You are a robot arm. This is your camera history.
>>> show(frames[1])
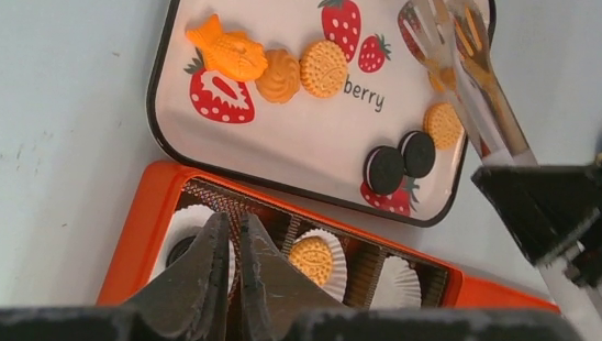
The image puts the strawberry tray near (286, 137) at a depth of 0.391m.
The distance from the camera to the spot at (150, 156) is 0.321m.
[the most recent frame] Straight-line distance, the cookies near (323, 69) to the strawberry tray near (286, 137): 0.064m.
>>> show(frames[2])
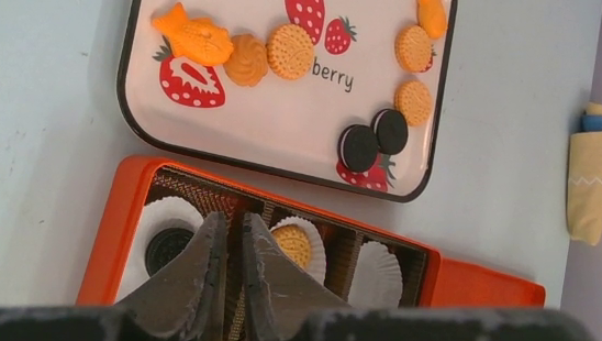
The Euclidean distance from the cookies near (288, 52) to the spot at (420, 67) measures 0.180m.
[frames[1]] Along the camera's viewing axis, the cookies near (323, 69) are 0.393m out.
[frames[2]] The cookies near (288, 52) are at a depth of 0.402m.
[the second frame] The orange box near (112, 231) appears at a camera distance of 0.297m.
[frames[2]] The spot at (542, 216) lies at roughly 0.732m from the camera.
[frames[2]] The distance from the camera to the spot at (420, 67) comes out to 0.518m.
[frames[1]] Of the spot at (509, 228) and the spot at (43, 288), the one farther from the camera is the spot at (509, 228).
